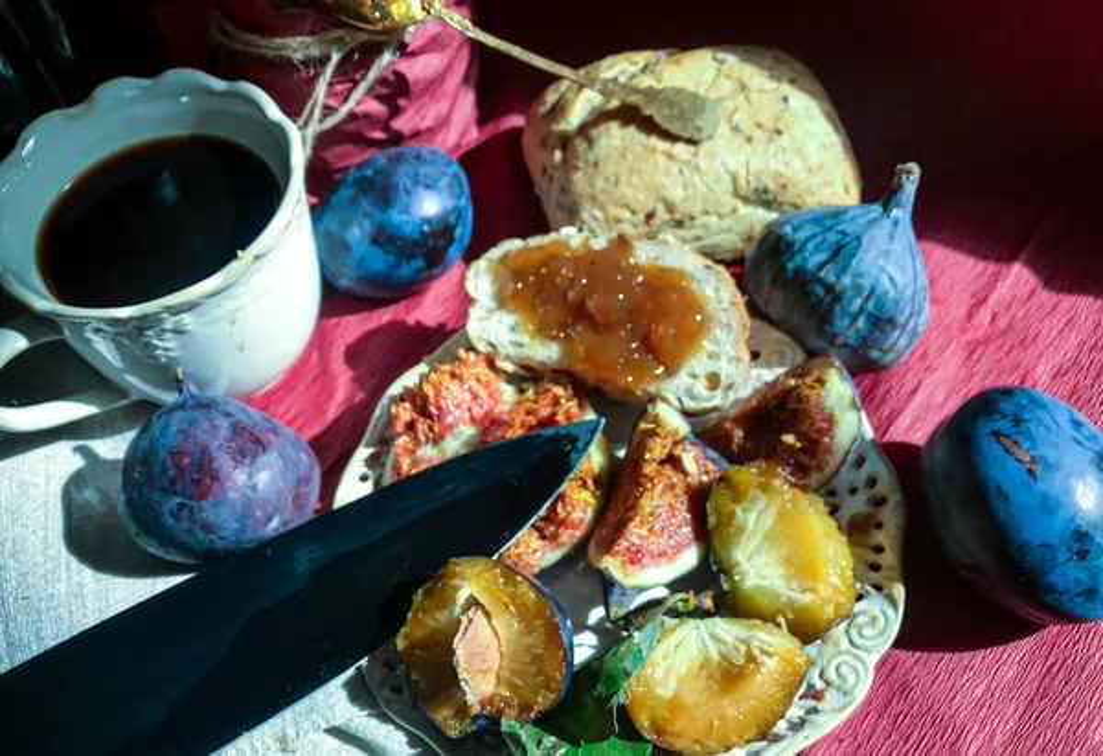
Please report the distance between the lens and the black coffee in cup @ (155, 221). [inches]
14.7 in

Not the length, the width: how wide is the blue fig @ (846, 278) in inches?
1.8 in

how far is it the black coffee in cup @ (155, 221) to the bread crust @ (684, 175)
[inches]
5.5 in

What is the length of the black coffee in cup @ (155, 221) at its widest or tallest, whichever is longer in inches?
2.4 in

Hey, how wide's the halved fig @ (493, 418) in inches?
1.9 in

What's the depth of the bread crust @ (684, 175) in this frame in inches?
16.2 in

How long is the bread crust @ (684, 175) physically in inches?
3.5 in

